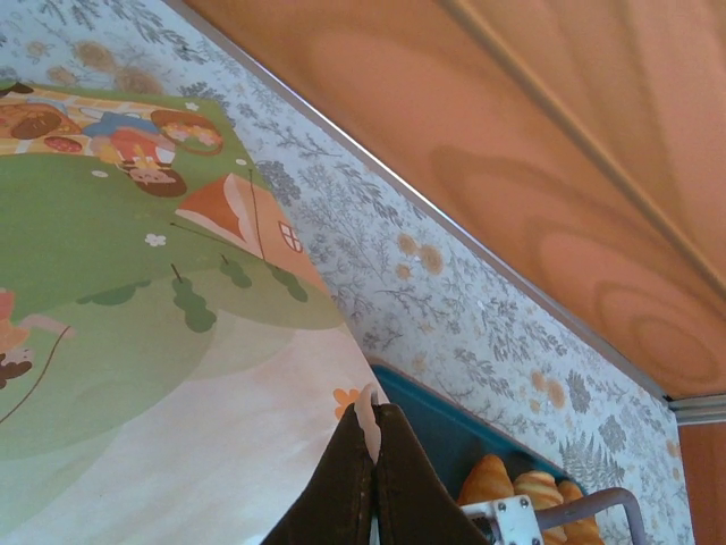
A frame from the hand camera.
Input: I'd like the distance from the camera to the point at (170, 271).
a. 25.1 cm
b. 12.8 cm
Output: a.
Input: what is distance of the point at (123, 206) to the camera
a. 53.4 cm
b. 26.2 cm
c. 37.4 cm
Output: b.
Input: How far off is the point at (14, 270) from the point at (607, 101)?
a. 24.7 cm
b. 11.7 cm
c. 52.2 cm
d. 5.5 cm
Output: c.
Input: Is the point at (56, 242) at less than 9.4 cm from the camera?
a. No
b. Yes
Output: a.
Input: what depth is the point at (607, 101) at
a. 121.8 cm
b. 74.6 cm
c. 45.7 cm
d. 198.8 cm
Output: c.
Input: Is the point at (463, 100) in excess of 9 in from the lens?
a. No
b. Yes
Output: b.
